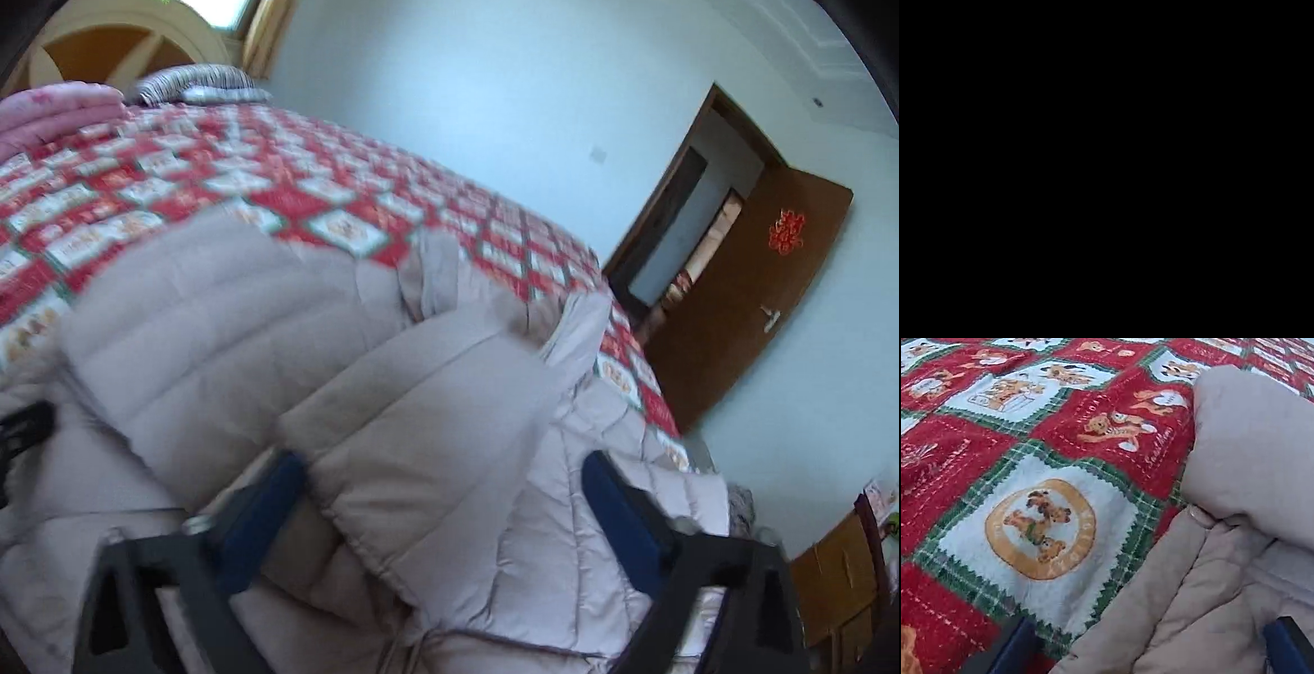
How far is the bed at <937, 436> from me, looking through this camera (cm)?
18.2

From this vantage point, how far off is the spot at <993, 425> (cm)?
19.7

Report the point-to-point distance between the bed at <937, 436> and the spot at <1291, 528>. Measure in cm.
19.1

Along the viewing direction, how far away is the spot at <1132, 471> (cm)?
18.2

I need the depth offset of the spot at <1311, 411> relative to the spot at <1277, 530>, please. Measure in cm.
6.9

Can you tell how far the spot at <906, 513> is from the camera (cm)?
13.3

distance from camera to the spot at <1306, 515> (cm)?
11.5

